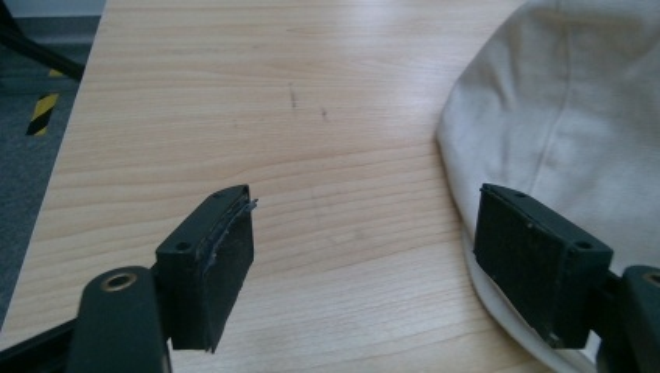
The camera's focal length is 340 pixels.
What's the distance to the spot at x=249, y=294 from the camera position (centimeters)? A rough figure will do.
16 centimeters

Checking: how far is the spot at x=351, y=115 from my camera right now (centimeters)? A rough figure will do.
25 centimeters

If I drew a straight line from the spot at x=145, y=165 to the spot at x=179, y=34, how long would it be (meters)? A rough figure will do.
0.15 meters

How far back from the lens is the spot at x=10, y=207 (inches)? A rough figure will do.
37 inches

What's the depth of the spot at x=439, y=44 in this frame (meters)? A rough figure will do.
0.32 meters

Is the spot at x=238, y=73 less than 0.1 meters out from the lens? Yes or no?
No

